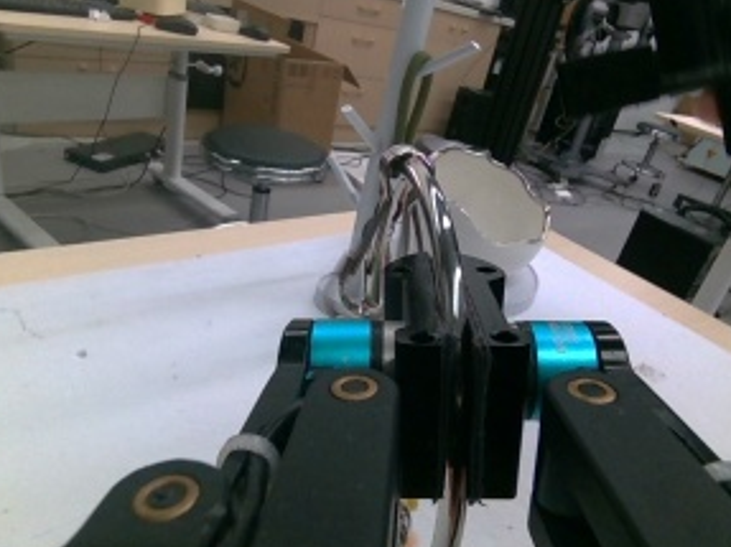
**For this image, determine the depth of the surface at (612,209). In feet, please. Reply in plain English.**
Close to 10.6ft.

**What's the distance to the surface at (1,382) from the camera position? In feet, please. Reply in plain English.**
The surface at (1,382) sits about 1.0ft away.

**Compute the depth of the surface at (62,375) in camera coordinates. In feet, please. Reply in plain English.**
Close to 1.1ft.

